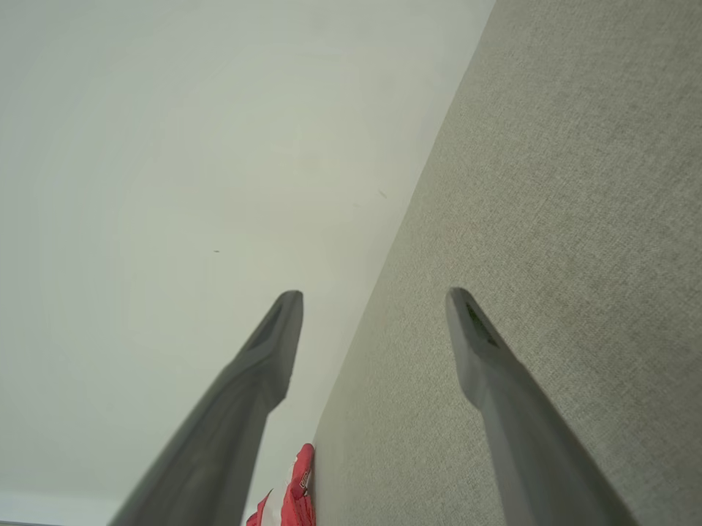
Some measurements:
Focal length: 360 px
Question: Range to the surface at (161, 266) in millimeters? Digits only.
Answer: 675

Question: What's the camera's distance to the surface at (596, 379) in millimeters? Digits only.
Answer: 134

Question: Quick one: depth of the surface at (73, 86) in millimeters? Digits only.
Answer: 528

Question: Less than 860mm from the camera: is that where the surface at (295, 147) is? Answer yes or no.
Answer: yes

